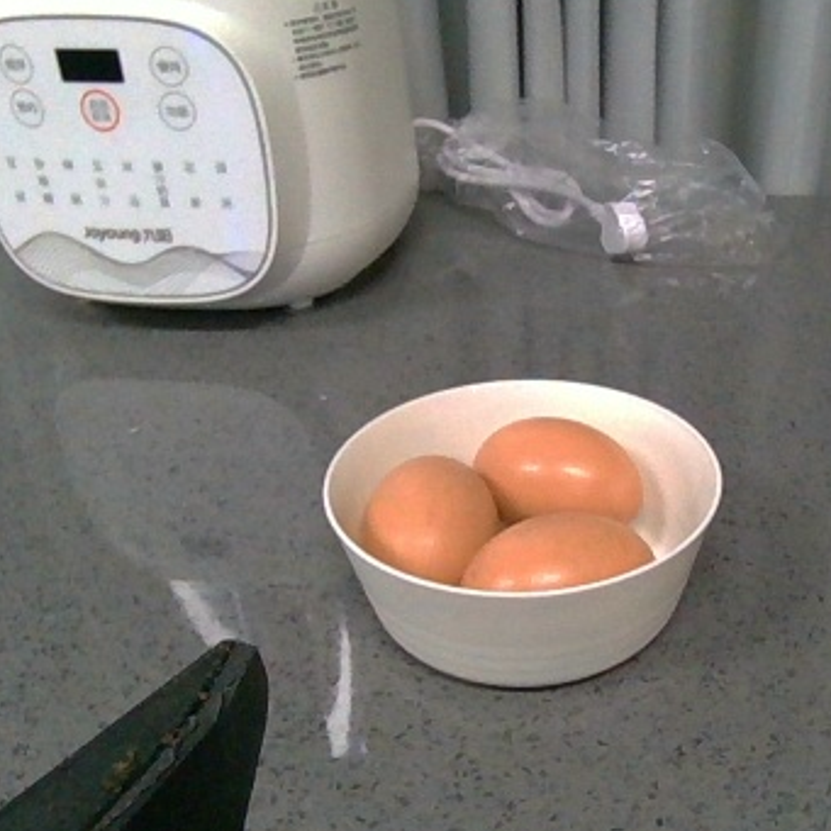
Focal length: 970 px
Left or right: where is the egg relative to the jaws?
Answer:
left
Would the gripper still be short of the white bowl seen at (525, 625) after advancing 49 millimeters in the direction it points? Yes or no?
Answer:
yes
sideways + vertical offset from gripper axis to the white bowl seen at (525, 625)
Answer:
18 millimeters to the left, then 94 millimeters down
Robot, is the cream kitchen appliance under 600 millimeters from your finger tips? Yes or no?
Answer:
yes
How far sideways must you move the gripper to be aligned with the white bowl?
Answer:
18 millimeters to the left
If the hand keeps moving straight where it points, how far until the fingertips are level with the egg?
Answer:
189 millimeters
